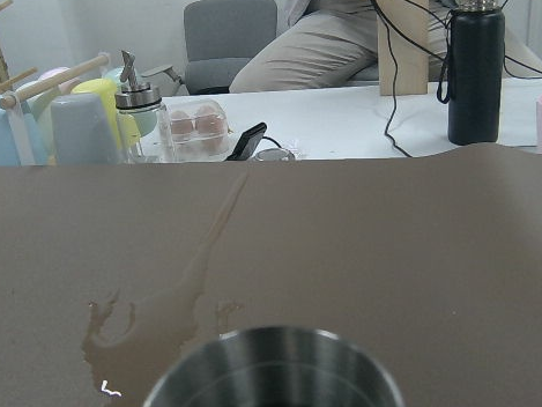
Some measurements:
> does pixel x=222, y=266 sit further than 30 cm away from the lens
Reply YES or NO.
YES
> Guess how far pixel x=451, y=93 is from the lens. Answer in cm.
It's 77.4 cm away.
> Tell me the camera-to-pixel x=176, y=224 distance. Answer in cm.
Approximately 42.6 cm.
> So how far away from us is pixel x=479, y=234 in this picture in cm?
About 36.5 cm from the camera.
